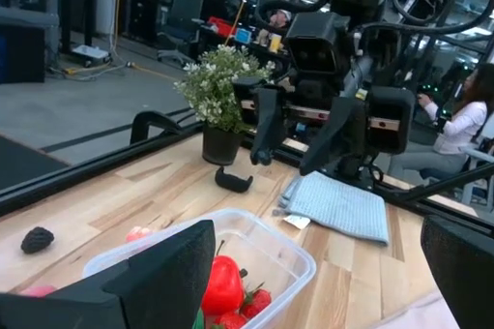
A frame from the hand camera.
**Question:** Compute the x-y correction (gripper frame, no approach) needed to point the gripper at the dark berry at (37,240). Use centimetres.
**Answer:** 26.6 cm left, 11.2 cm down

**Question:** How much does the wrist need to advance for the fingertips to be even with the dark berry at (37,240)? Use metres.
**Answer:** 0.176 m

